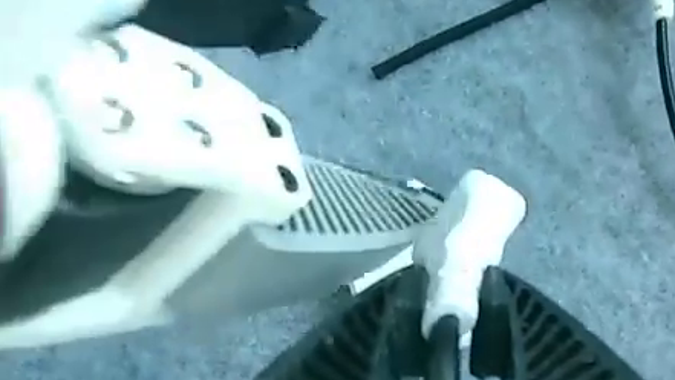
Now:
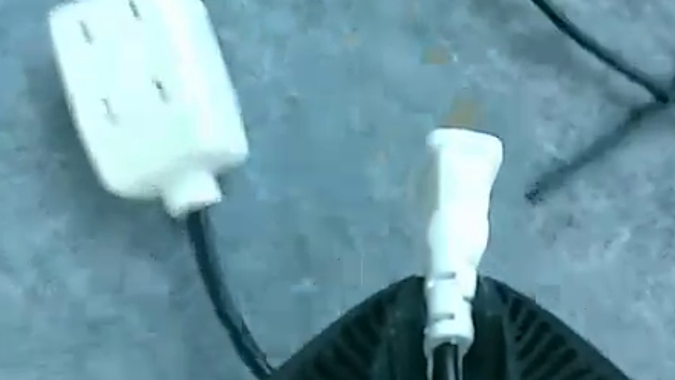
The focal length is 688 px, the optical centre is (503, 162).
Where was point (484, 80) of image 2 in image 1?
[668, 276]
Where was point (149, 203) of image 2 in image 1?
hidden
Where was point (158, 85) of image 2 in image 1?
hidden
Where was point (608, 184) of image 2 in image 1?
out of view
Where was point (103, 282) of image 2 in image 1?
out of view
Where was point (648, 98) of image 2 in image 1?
out of view
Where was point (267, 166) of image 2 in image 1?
hidden
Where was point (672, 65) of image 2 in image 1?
out of view
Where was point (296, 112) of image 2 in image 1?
hidden
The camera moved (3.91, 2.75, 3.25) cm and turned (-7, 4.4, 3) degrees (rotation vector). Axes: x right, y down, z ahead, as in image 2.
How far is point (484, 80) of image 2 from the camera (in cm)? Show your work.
In image 1: (668, 276)
Lens distortion: small
Without the rotation = (668, 276) rotated by (7, -4.4, -3) degrees = (615, 183)
Shift in x = 615 - 484 = 131 px
Pixels from centre = 615 - 503 = 112 px
Depth = (focal length * move right - pixels from centre * move ahead) / shift = (688 * 3.91 - 112 * 3.25) / 131 = (2690.08 - 364) / 131 = 2326.08 / 131 = 17.8 cm
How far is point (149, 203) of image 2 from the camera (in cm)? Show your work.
In image 1: hidden, so can't triangulate
Depth by eye ~ 16.7 cm
